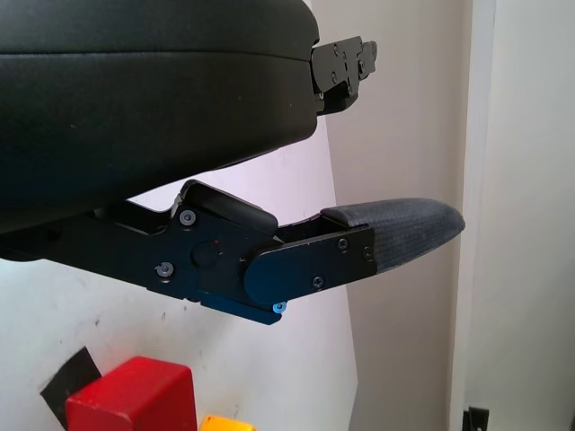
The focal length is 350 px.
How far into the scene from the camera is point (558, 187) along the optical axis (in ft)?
1.778

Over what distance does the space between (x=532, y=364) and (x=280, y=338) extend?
58.5 cm

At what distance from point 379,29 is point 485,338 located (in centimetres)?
62.2

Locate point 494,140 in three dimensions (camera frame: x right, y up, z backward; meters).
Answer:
(0.322, 0.111, -0.542)

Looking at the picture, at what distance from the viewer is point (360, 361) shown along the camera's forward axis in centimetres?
81.1

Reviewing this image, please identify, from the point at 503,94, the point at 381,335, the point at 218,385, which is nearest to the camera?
the point at 218,385

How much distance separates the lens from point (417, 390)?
79.0cm

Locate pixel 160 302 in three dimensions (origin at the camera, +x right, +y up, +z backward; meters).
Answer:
(-0.085, -0.060, -0.236)

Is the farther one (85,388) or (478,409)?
(478,409)

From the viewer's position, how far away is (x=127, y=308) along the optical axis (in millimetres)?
209

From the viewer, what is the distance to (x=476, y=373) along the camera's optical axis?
756mm

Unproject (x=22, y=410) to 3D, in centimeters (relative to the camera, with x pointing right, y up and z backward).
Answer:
(-11.7, -8.8, -15.5)

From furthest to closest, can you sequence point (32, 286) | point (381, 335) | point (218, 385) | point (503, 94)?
point (381, 335), point (503, 94), point (218, 385), point (32, 286)

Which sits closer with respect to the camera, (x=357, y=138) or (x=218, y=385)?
(x=218, y=385)

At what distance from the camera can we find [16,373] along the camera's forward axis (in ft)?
0.500

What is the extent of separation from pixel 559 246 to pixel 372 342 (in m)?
0.399

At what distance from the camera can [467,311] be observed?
60.1cm

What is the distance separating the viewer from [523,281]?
0.629 m

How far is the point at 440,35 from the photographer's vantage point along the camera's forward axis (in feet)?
1.564

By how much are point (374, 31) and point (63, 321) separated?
51.2 centimetres

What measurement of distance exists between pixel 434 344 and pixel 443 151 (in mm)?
408

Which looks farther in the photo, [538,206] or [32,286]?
[538,206]

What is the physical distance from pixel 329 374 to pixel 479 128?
18.55 inches
